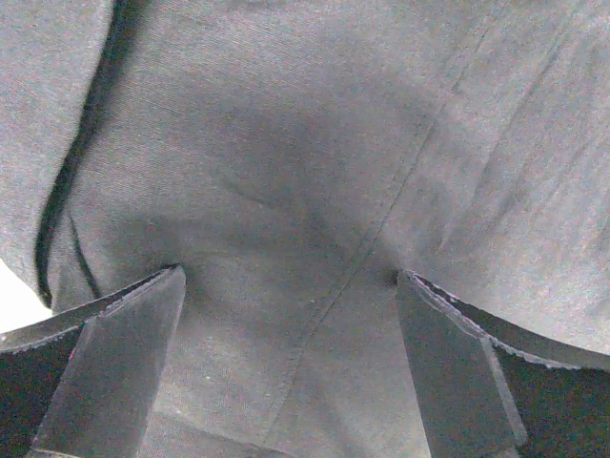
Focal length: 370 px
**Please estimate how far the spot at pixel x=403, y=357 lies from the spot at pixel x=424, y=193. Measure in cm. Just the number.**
7.5

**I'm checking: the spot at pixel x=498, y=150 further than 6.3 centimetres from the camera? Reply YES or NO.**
YES.

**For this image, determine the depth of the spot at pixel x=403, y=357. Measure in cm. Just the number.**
16.4

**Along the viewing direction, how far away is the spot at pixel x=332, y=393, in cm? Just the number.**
16.8

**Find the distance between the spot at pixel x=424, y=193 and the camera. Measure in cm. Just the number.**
13.6

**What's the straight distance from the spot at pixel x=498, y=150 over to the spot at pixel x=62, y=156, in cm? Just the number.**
15.2

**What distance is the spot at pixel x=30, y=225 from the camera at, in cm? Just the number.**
13.0

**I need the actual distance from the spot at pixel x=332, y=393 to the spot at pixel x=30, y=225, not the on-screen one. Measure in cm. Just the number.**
13.8

